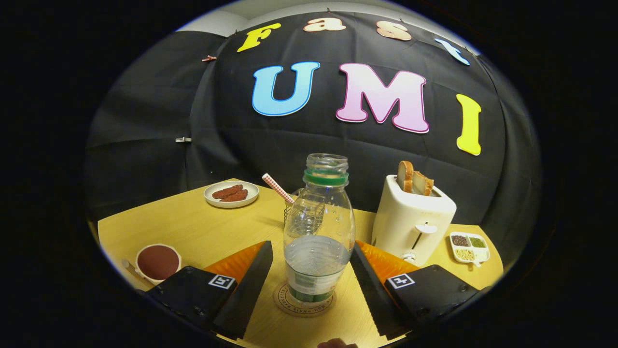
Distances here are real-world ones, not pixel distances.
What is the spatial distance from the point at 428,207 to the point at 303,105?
0.572 meters

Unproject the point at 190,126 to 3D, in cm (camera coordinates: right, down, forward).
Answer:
(-78.5, -39.7, 73.1)

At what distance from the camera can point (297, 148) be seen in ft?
2.014

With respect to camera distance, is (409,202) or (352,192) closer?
(409,202)

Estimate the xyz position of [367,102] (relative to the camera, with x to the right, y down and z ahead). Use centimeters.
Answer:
(19.4, -32.1, 48.0)

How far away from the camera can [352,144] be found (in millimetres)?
538

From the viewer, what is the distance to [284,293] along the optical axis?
17.4 cm

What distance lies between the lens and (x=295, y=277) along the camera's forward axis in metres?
0.108

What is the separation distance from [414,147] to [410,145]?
0.016 m

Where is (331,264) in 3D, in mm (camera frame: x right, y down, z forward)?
(14, 72, 102)

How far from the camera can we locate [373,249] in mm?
118

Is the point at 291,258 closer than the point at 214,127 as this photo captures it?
Yes

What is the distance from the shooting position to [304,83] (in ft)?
1.736

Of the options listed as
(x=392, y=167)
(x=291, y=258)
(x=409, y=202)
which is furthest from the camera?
(x=392, y=167)

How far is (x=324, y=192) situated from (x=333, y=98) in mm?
549

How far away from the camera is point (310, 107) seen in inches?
21.71

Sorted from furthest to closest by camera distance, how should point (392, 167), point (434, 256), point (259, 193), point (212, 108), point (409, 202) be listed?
point (212, 108) > point (259, 193) > point (392, 167) > point (434, 256) > point (409, 202)

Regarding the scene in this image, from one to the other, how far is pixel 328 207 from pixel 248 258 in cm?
7.8

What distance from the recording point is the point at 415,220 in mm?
186

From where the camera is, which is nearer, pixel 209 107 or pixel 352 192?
pixel 352 192

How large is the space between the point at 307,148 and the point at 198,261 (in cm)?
54.7

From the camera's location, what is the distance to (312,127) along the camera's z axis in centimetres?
57.2

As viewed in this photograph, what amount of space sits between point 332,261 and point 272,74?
804 millimetres
